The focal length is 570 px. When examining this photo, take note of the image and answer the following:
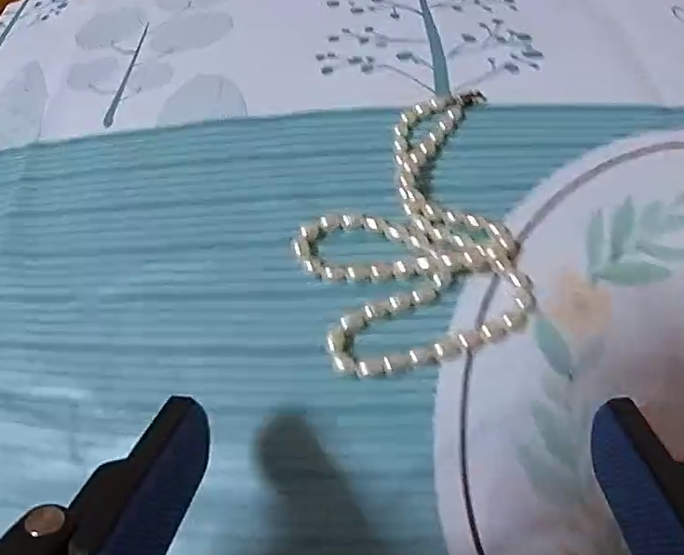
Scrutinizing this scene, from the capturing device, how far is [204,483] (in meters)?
0.138

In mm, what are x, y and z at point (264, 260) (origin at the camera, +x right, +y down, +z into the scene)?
(-23, -5, 167)

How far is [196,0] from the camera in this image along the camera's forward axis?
240 mm

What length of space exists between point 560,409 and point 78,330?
14.1 centimetres

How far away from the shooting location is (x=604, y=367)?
5.47 inches

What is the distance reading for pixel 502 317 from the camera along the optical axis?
15.0 cm

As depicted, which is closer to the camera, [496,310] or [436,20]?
[496,310]

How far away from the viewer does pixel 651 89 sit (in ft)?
0.601

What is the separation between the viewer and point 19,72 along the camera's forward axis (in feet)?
0.776

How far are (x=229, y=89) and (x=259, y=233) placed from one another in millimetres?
69

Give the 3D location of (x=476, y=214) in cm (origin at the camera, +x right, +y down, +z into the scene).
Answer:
(4.0, -1.9, 16.6)

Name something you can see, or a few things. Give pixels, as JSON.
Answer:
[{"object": "long pearl necklace", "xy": [423, 267]}]

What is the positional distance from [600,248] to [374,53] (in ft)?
0.367

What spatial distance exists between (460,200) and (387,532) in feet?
0.320

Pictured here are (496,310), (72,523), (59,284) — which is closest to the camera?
(72,523)

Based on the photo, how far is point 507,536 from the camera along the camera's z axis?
0.402 ft

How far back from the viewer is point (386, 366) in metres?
0.147

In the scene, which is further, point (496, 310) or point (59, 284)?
point (59, 284)
